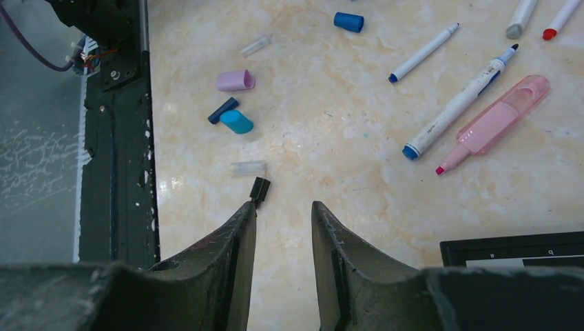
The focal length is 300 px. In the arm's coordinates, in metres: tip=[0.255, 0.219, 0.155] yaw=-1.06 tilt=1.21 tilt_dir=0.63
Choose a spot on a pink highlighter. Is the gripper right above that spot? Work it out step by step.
Pink highlighter: at (489, 127)
Where the gripper would land: (334, 235)
Offset right in the picture ≈ 0.138 m
Offset up in the picture ≈ 0.083 m
Picture right, in the arm's axes = (cos(yaw), sin(yaw)) = (cos(-1.06), sin(-1.06)) = (0.489, -0.872)
Picture up, in the arm's axes = (-sin(yaw), cos(yaw)) = (0.872, 0.489)
Move = offset right × picture right + offset up × picture up = 0.138 × (0.489, -0.872) + 0.083 × (0.872, 0.489) = (0.140, -0.080) m
New position = tip + move = (0.255, 0.219) + (0.140, -0.080) = (0.395, 0.139) m
Distance to move = √(0.140² + (-0.080)²) = 0.161 m
Lined up (within 0.02 m)? 0.161 ≥ 0.02, so no
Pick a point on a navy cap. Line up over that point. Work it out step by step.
Navy cap: at (230, 105)
Where the gripper would land: (334, 235)
Offset right in the picture ≈ -0.116 m
Offset up in the picture ≈ 0.155 m
Picture right, in the arm's axes = (cos(yaw), sin(yaw)) = (cos(-1.06), sin(-1.06)) = (0.489, -0.872)
Picture up, in the arm's axes = (-sin(yaw), cos(yaw)) = (0.872, 0.489)
Move = offset right × picture right + offset up × picture up = -0.116 × (0.489, -0.872) + 0.155 × (0.872, 0.489) = (0.078, 0.177) m
New position = tip + move = (0.255, 0.219) + (0.078, 0.177) = (0.333, 0.396) m
Distance to move = √(0.078² + 0.177²) = 0.193 m
Already lined up (within 0.02 m)? 0.193 ≥ 0.02, so no
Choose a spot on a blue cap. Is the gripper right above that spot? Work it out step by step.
Blue cap: at (347, 21)
Where the gripper would land: (334, 235)
Offset right in the picture ≈ 0.028 m
Offset up in the picture ≈ 0.227 m
Picture right, in the arm's axes = (cos(yaw), sin(yaw)) = (cos(-1.06), sin(-1.06)) = (0.489, -0.872)
Picture up, in the arm's axes = (-sin(yaw), cos(yaw)) = (0.872, 0.489)
Move = offset right × picture right + offset up × picture up = 0.028 × (0.489, -0.872) + 0.227 × (0.872, 0.489) = (0.212, 0.087) m
New position = tip + move = (0.255, 0.219) + (0.212, 0.087) = (0.467, 0.306) m
Distance to move = √(0.212² + 0.087²) = 0.229 m
Lined up (within 0.02 m)? 0.229 ≥ 0.02, so no
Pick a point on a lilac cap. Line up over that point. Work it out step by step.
Lilac cap: at (234, 81)
Where the gripper would land: (334, 235)
Offset right in the picture ≈ -0.108 m
Offset up in the picture ≈ 0.180 m
Picture right, in the arm's axes = (cos(yaw), sin(yaw)) = (cos(-1.06), sin(-1.06)) = (0.489, -0.872)
Picture up, in the arm's axes = (-sin(yaw), cos(yaw)) = (0.872, 0.489)
Move = offset right × picture right + offset up × picture up = -0.108 × (0.489, -0.872) + 0.180 × (0.872, 0.489) = (0.104, 0.182) m
New position = tip + move = (0.255, 0.219) + (0.104, 0.182) = (0.359, 0.401) m
Distance to move = √(0.104² + 0.182²) = 0.210 m
Already lined up (within 0.02 m)? 0.210 ≥ 0.02, so no
